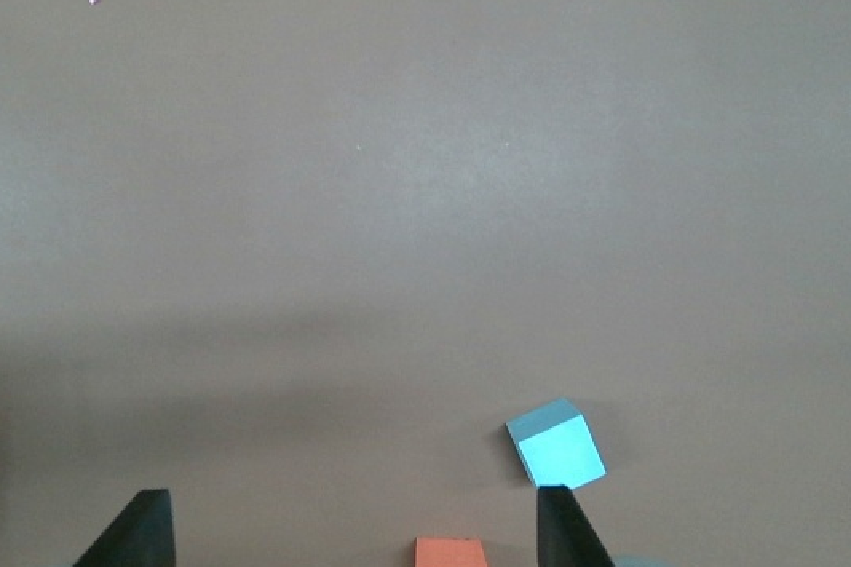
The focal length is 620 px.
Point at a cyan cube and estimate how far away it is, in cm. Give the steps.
Location: (551, 438)
Endpoints: (539, 408), (573, 487)
Apparent size = sqrt((573 - 539)^2 + (487 - 408)^2) = 86 px
Physical size ≈ 7.4 cm
Depth = focal length * physical size / apparent size = 620 * 7.4 / 86 = 53.3 cm
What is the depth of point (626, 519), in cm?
59.9
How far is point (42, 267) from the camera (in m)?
0.568
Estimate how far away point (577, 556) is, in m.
0.116
